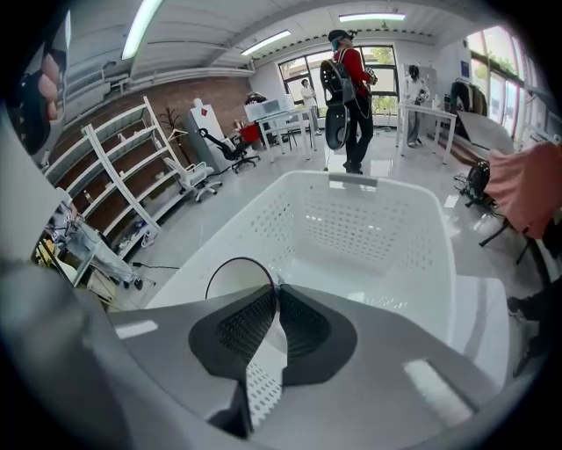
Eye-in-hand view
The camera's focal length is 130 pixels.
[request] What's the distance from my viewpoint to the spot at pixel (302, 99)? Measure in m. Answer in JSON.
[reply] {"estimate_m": 3.47}
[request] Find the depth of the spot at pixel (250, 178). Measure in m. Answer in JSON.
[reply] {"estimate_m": 2.07}
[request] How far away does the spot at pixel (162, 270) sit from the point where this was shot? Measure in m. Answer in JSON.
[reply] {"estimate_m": 1.07}
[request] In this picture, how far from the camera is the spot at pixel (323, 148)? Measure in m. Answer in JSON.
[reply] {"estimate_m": 2.29}
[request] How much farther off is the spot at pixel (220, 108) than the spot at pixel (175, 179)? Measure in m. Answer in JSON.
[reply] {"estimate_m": 0.48}
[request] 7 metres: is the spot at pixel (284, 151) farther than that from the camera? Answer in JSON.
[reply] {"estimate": false}
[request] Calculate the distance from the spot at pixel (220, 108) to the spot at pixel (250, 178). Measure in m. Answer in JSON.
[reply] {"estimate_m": 2.85}
